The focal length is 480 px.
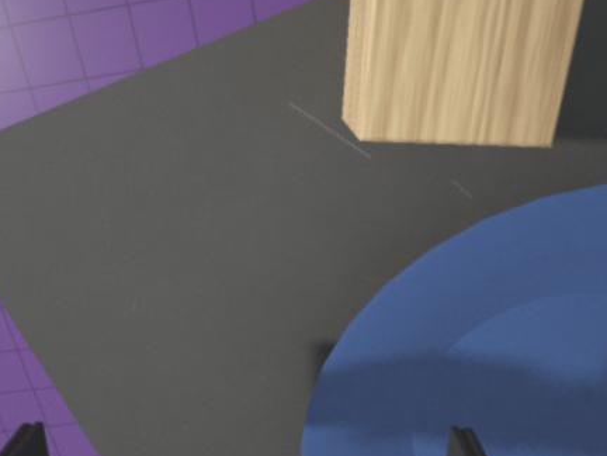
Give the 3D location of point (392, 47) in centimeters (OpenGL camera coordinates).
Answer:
(1.8, 3.6, -9.6)

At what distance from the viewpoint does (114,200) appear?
0.147 metres

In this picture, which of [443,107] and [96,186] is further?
[96,186]

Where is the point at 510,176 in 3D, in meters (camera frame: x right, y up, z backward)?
(0.062, 0.015, -0.147)

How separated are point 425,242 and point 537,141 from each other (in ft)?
0.186

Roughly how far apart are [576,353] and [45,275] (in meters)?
0.178

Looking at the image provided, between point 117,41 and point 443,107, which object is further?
point 117,41

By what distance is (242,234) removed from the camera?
15.1 cm

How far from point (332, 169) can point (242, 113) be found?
3.1 cm

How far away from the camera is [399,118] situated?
101 millimetres

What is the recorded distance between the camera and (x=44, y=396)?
0.171 meters

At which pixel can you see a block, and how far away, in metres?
(461, 48), 0.096 metres

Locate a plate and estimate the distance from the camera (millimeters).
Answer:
[495,361], 164 millimeters

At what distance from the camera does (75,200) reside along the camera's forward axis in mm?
146

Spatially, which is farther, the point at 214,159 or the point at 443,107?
the point at 214,159

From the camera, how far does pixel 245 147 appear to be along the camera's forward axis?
14.2 cm

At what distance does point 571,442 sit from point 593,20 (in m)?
0.140

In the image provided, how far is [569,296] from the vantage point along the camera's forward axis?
15.6 centimetres

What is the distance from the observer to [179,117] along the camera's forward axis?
0.139 m
